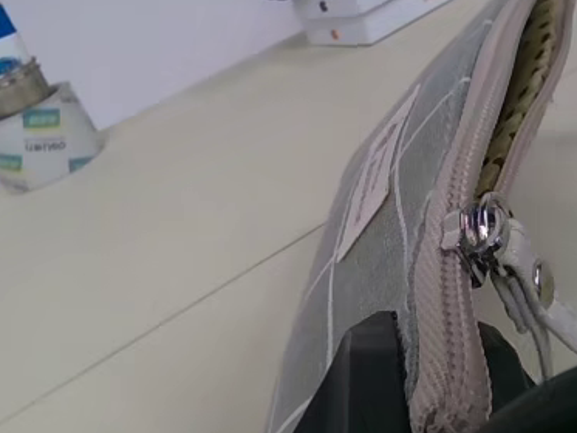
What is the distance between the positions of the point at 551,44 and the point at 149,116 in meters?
0.50

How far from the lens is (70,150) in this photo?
0.52m

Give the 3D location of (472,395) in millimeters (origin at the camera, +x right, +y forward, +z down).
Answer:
(20, 64, 20)

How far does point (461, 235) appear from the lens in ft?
0.27

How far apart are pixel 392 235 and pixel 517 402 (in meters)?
0.07

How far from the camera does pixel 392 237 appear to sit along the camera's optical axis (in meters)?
0.12

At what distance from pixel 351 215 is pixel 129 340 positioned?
0.15 m

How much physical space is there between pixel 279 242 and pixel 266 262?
0.02 metres

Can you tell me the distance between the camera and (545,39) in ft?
0.44

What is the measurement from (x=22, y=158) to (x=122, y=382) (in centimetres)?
32.3

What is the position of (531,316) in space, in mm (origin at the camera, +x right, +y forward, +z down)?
(34, 82, 14)

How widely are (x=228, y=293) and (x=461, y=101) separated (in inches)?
7.00

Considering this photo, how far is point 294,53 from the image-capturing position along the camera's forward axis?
0.61 m

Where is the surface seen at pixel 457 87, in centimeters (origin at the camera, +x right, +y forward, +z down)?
(3.5, 12.5, -2.6)

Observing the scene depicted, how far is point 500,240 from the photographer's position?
0.08 m

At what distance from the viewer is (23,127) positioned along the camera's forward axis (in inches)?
19.81

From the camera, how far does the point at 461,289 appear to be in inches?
3.02

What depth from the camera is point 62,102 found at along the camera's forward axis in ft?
1.70
